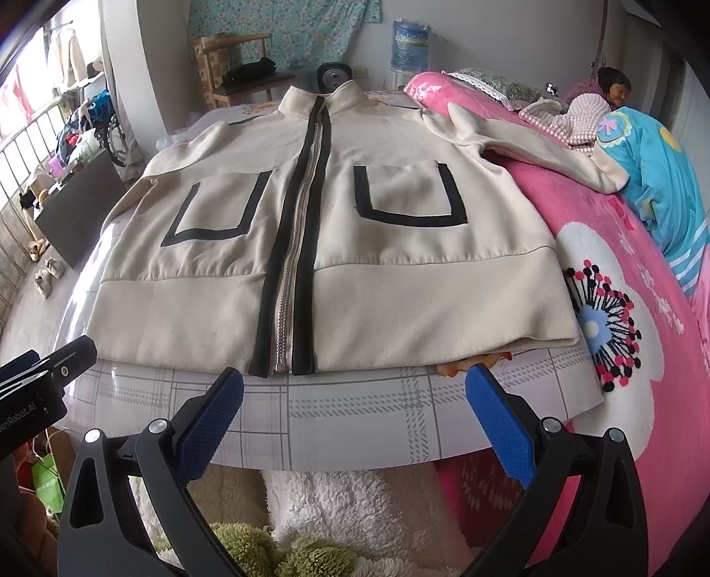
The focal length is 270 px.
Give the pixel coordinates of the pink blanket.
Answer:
(621, 310)

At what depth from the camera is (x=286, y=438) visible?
0.151 m

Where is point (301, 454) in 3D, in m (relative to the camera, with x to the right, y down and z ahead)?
(-0.031, 0.099, 0.146)

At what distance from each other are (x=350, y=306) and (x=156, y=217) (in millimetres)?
276

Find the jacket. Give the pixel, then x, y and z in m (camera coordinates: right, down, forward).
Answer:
(399, 248), at (0.040, -0.038, 0.222)

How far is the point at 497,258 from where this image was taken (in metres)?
0.205

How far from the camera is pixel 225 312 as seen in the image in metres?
0.191

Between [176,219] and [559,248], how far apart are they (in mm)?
421

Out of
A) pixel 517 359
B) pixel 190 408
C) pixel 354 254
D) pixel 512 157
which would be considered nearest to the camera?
pixel 190 408

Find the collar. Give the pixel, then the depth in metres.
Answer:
[328,100], 0.408 metres

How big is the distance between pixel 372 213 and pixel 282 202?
9.5 centimetres

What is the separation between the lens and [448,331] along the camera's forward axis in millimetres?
178

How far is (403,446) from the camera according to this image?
0.148m

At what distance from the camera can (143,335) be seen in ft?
0.599

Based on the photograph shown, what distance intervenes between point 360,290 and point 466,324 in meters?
0.080

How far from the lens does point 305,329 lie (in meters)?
0.183

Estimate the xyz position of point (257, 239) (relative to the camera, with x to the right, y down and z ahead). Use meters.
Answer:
(-0.085, -0.050, 0.234)

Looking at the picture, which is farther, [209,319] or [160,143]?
[160,143]

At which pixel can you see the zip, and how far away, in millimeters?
(289, 320), 185 millimeters

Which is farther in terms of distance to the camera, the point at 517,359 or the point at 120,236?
the point at 120,236

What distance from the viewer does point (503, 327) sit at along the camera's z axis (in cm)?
16.7
